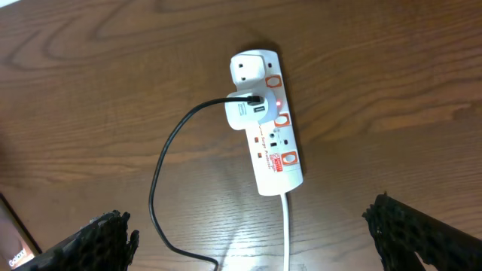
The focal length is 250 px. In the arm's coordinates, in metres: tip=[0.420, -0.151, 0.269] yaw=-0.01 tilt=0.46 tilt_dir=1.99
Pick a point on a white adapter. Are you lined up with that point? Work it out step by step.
White adapter: at (263, 117)
Going straight down, the gripper lands at: (276, 157)
Offset right in the picture ≈ -0.016 m
Offset up in the picture ≈ 0.055 m
Picture right, in the arm's axes = (cos(yaw), sin(yaw)) = (cos(-0.01), sin(-0.01)) = (1.000, -0.010)
Picture up, in the arm's axes = (-sin(yaw), cos(yaw)) = (0.010, 1.000)
Move = offset right × picture right + offset up × picture up = -0.016 × (1.000, -0.010) + 0.055 × (0.010, 1.000) = (-0.015, 0.055) m
Target = tip + move = (0.420, -0.151) + (-0.015, 0.055) = (0.405, -0.096) m
Distance to move = √((-0.015)² + 0.055²) = 0.057 m
Lined up (within 0.02 m)? 0.057 ≥ 0.02, so no
